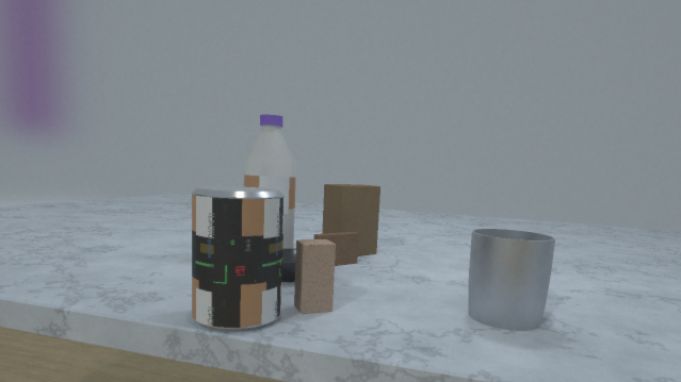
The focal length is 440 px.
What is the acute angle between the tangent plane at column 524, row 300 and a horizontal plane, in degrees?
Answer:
86°
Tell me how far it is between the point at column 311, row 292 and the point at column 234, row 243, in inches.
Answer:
3.7 inches
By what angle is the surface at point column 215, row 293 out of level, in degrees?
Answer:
90°
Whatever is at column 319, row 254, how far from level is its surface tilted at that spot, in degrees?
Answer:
90°
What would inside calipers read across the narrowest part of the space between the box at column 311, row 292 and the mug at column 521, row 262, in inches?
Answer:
4.9 inches
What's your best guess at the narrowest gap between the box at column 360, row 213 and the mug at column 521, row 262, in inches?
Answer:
9.5 inches
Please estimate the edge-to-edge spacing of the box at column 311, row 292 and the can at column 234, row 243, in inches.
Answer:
0.7 inches
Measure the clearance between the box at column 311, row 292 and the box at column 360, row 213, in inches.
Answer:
8.3 inches
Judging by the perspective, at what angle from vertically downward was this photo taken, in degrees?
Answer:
87°
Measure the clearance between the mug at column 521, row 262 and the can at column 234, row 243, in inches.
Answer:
6.7 inches
